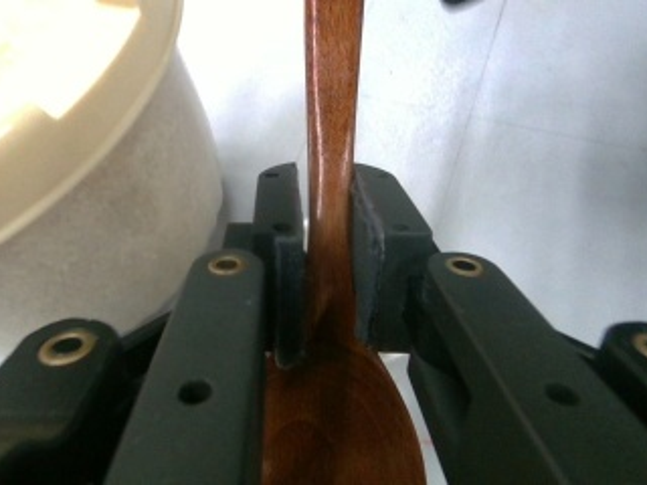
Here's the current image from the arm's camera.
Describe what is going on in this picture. A black gripper is holding a glossy reddish-brown wooden utensil by its narrow part, with the wider end toward the bottom of the view. A large off-white rounded container stands to the left. The surface beneath is pale and smooth, with faint lines across it.
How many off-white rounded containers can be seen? There is one off-white rounded container.
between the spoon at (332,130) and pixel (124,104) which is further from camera pixel (124,104)
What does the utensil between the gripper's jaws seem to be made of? Polished or varnished wood
